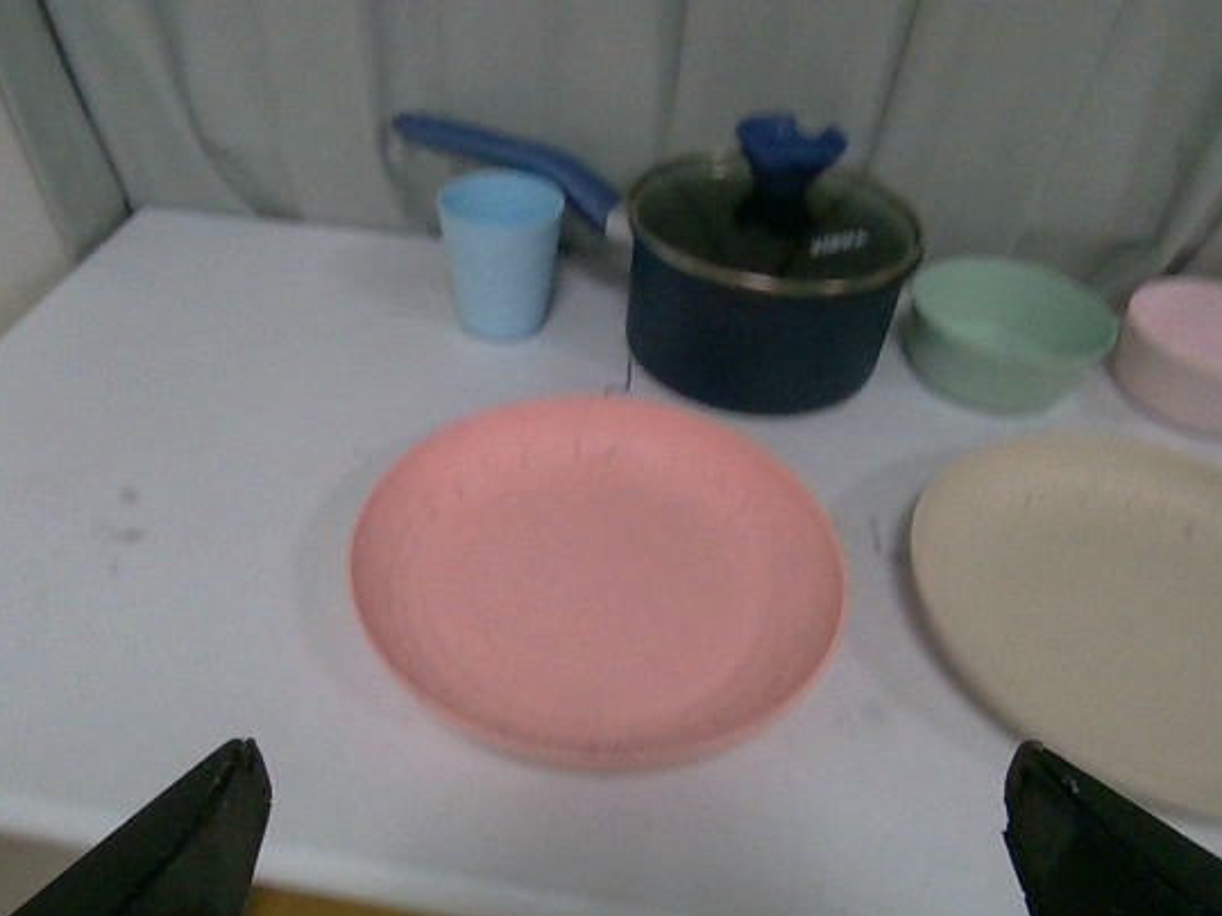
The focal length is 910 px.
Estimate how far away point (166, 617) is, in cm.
42.3
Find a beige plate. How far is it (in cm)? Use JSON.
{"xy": [1102, 601], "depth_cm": 43.2}
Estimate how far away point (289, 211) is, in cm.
68.1
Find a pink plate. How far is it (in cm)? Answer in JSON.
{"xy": [595, 570], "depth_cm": 44.8}
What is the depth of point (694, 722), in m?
0.381
